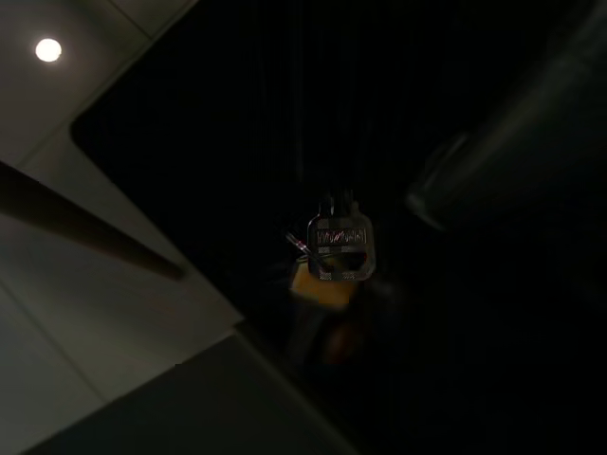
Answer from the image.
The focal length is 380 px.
Prompt: depth from camera for the spot at pixel (74,30)
Roughly is fine.
Response: 34 inches.

Prompt: depth from camera for the spot at pixel (162,32)
Roughly is fine.
Response: 33 inches.

Prompt: depth from camera for the spot at pixel (56,343)
Roughly is fine.
Response: 32 inches.

Prompt: depth from camera for the spot at pixel (146,41)
Roughly is fine.
Response: 33 inches.

Prompt: depth from camera for the spot at pixel (62,141)
Roughly is fine.
Response: 33 inches.

Prompt: depth from camera for the spot at pixel (75,100)
Roughly is fine.
Response: 34 inches.

Prompt: Q: distance between the spot at pixel (62,141) and the spot at pixel (27,150)? Roughly is fine.
Response: 3 inches.

Prompt: Please tell me the depth of the spot at pixel (27,150) as seen from the camera. Roughly is fine.
Response: 34 inches.

